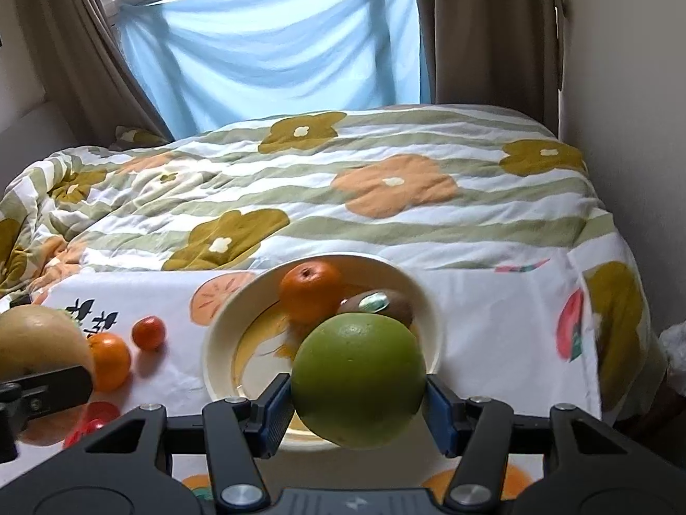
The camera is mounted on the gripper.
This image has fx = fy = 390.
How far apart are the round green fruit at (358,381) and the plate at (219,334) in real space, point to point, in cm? 24.6
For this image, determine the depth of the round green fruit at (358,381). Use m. 0.116
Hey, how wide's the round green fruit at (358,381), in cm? 4.4
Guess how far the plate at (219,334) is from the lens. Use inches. 13.0
